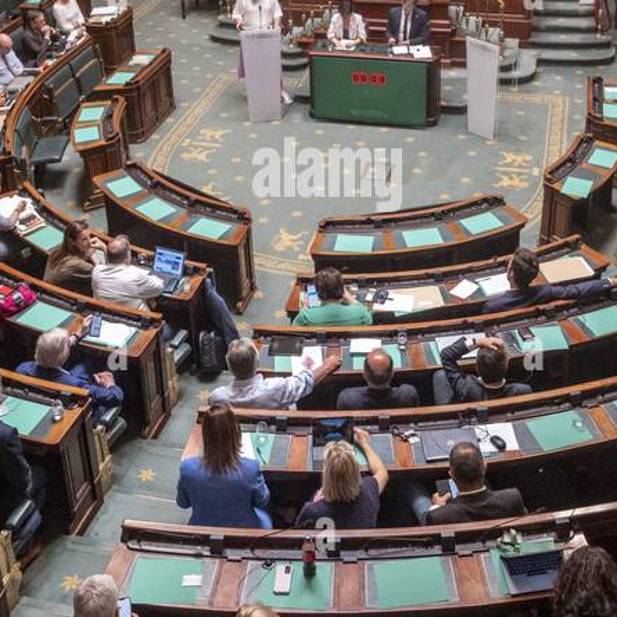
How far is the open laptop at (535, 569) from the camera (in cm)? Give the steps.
Edge pixels: (499, 558), (563, 553)
Real size ≈ 30.4 cm
Size in the image = sqrt((563 - 499)^2 + (558 - 553)^2) = 64 px
Focal length ≈ 1050 px
Depth = focal length * real size / size in the image = 1050 * 30.4 / 64 = 498.8 cm
